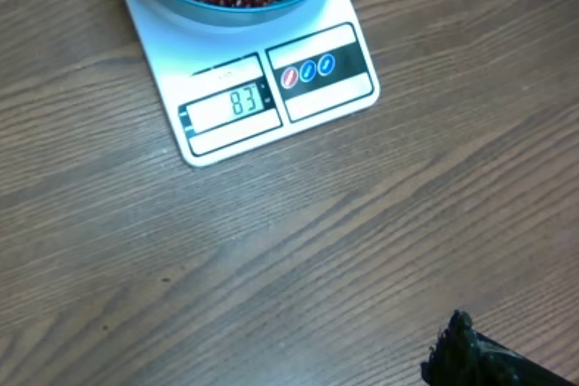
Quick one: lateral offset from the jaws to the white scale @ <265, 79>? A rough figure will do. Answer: right: 0.03m
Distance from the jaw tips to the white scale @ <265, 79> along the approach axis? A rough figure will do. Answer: 0.26m
